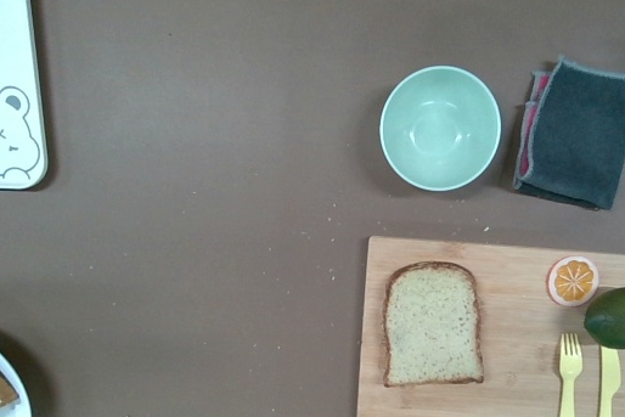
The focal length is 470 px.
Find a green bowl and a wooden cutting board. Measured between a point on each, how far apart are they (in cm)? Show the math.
Green bowl: at (441, 114), depth ≈ 49.5 cm
Wooden cutting board: at (514, 406), depth ≈ 56.2 cm
Difference in the image plane ≈ 34.1 cm
Depth difference = 56.2 - 49.5 = 6.7 cm
Distance = sqrt(difference in the image plane^2 + depth difference^2) = sqrt(34.1^2 + 6.7^2) = 34.8 cm
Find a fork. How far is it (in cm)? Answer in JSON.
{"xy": [572, 361], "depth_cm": 53.6}
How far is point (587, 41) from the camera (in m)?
0.494
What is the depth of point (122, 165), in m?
0.532
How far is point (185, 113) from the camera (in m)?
0.519
